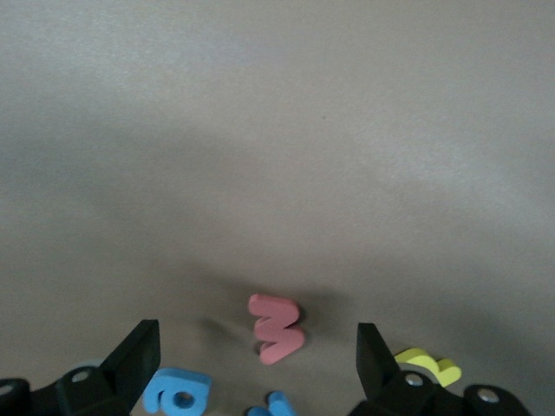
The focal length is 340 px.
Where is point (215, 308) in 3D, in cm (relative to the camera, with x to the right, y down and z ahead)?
(-3.4, 5.1, 17.7)

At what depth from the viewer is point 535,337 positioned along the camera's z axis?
181mm

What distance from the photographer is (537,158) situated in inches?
6.64

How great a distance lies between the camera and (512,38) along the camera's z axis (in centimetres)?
16.1

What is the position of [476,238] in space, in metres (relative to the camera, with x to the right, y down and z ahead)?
(0.102, 0.014, 0.173)

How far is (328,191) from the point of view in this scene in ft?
0.557

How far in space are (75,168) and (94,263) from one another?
0.049m

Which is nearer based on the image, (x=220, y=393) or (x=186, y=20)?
(x=186, y=20)

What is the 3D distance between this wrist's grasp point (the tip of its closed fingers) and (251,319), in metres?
0.016

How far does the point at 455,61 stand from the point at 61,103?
0.194m

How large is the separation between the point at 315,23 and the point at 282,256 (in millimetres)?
115

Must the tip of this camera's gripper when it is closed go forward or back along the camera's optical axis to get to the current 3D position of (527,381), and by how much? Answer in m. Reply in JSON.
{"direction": "forward", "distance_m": 0.020}

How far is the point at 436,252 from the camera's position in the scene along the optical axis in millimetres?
174

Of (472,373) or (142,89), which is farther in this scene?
(472,373)

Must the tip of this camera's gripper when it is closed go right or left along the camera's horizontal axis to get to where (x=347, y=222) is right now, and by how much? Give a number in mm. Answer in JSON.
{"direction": "right", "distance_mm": 45}

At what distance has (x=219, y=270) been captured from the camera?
174 mm

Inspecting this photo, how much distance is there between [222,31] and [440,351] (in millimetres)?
200

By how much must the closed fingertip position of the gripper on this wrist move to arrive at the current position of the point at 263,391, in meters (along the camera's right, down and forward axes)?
(0.001, 0.036, 0.019)

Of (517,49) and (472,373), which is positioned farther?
(472,373)

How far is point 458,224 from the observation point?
0.565ft

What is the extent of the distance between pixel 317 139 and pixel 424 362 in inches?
5.05

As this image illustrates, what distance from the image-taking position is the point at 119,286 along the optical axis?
0.175 metres

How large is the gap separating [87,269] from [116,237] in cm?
2.4

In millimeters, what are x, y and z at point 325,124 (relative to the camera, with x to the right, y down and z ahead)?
(22, -43, 166)

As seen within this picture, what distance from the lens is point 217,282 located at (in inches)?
6.90
